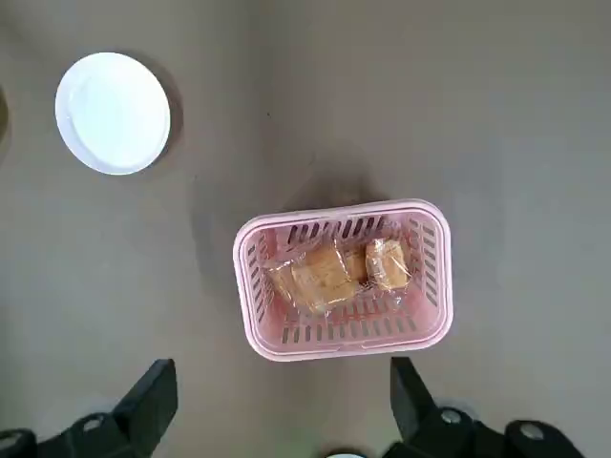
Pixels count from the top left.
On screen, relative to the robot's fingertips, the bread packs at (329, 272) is higher.
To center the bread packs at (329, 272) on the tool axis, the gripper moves 3.8 cm to the right and 4.1 cm down.
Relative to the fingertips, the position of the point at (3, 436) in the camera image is lower.
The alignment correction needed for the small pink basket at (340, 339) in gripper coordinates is 5.3 cm to the right and 13.0 cm down.
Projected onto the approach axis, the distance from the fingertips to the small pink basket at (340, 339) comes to 32.9 cm.
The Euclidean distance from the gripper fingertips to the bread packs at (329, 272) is 34.6 cm.
